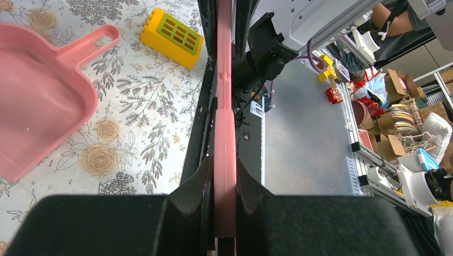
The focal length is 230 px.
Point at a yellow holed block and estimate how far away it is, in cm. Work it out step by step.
Pixel: (167, 36)
Endpoints: (146, 22), (200, 53)
Size in pixels = sqrt((200 - 146)**2 + (53 - 22)**2) = 62 px
Physical size ~ 10.0 cm
Distance from the camera = focal length * physical size / size in pixels = 230 * 10.0 / 62 = 37.1 cm
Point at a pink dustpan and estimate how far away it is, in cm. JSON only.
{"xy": [47, 92], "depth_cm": 27.2}
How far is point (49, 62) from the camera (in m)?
0.276
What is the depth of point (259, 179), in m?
0.422
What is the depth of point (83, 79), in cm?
27.0
